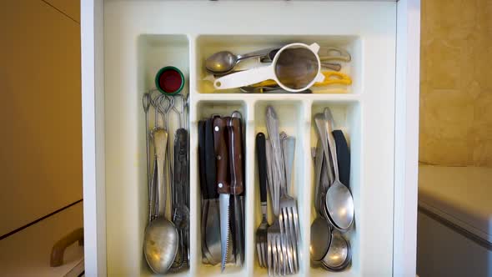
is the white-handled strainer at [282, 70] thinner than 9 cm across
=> yes
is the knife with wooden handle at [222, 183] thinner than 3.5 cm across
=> yes
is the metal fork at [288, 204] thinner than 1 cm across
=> no
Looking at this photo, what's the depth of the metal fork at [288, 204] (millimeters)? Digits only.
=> 479
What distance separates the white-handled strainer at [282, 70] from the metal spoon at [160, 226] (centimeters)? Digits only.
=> 27.7
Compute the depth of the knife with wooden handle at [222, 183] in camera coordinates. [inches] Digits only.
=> 17.7
